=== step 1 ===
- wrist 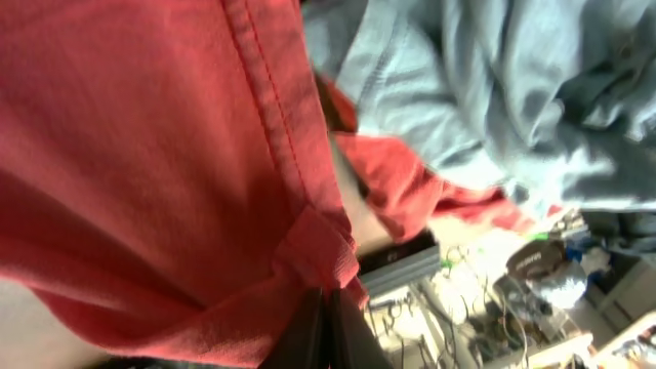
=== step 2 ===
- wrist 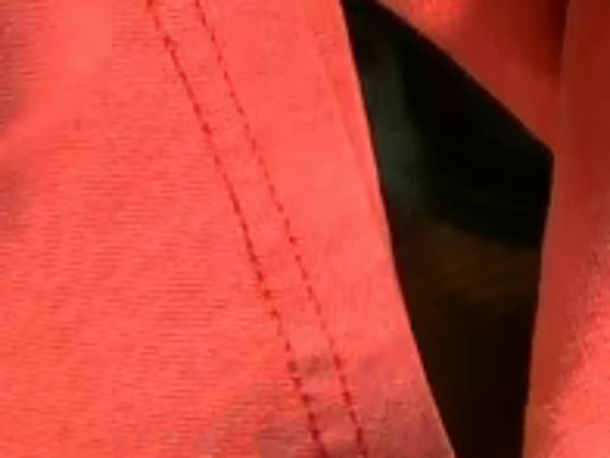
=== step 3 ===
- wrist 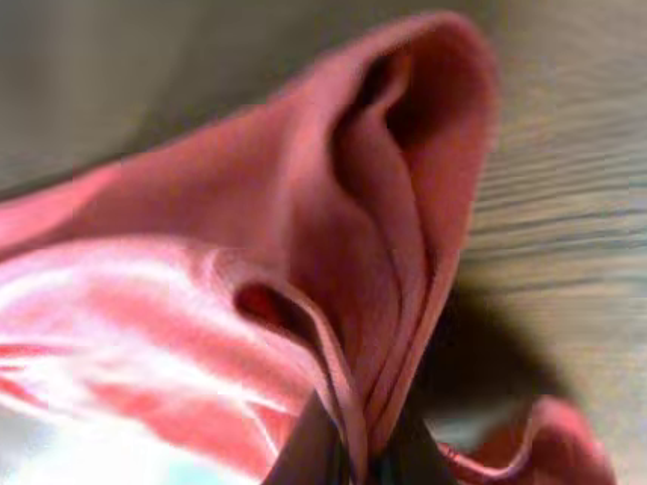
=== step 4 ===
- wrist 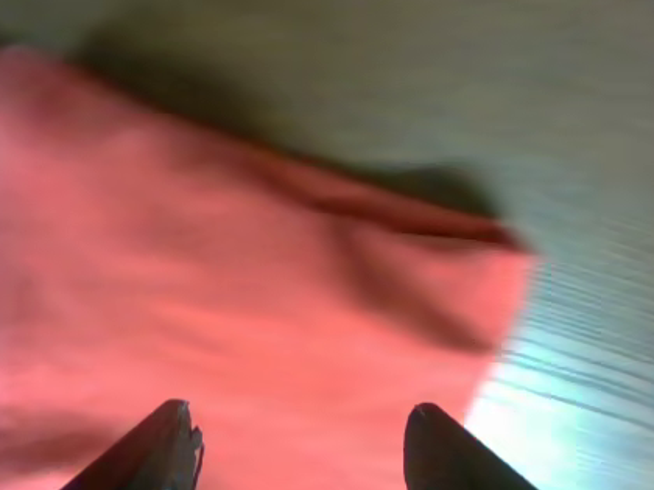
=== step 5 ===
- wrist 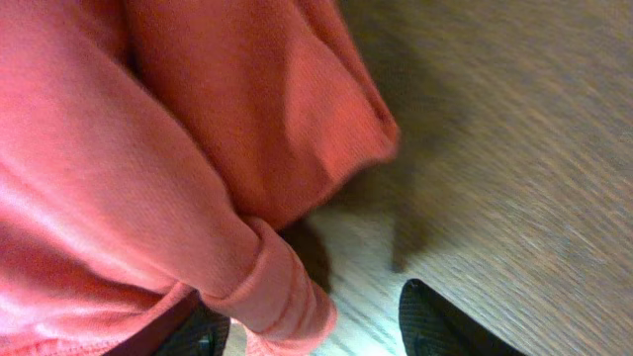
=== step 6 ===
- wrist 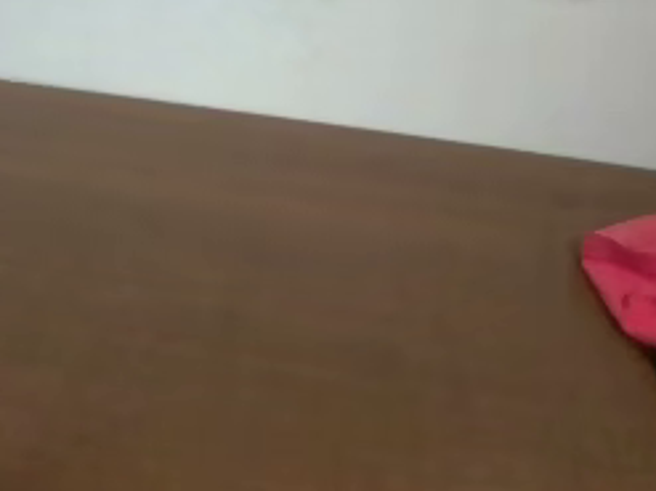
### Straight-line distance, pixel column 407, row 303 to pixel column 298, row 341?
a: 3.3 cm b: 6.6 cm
b

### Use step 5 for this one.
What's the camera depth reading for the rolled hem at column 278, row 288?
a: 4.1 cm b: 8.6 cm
b

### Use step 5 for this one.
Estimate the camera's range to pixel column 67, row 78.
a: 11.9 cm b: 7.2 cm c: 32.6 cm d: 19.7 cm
b

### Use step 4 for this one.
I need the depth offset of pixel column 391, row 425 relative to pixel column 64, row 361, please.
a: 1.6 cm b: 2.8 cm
b

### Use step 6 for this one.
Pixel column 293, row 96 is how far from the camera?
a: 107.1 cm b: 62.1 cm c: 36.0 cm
b

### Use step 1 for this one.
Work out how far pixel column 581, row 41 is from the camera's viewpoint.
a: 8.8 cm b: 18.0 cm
b

